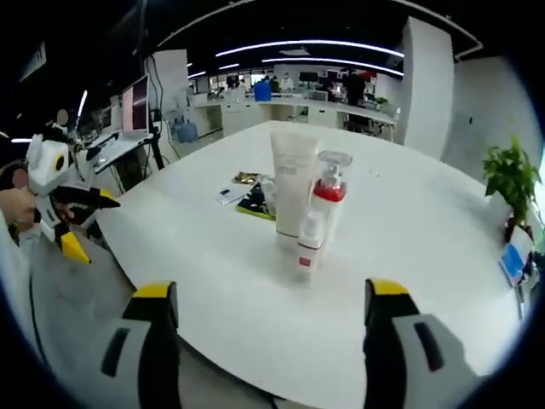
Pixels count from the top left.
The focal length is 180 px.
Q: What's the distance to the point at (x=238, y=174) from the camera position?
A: 50.8 centimetres
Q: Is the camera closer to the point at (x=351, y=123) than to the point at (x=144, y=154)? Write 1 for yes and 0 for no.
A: 0
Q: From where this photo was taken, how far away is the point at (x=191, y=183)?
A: 47.7 centimetres
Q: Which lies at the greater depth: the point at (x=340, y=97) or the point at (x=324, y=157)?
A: the point at (x=340, y=97)
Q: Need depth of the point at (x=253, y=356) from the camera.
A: 15.3 centimetres
